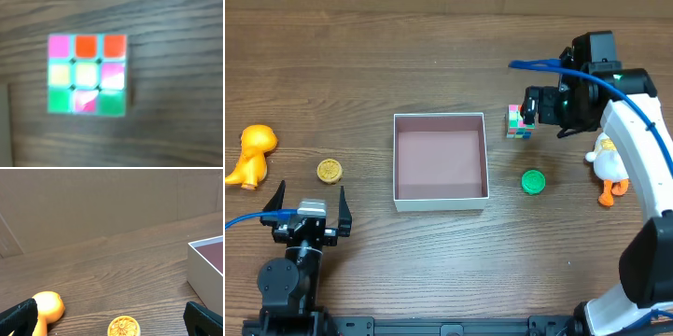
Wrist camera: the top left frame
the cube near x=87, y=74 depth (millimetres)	179
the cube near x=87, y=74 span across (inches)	2.1
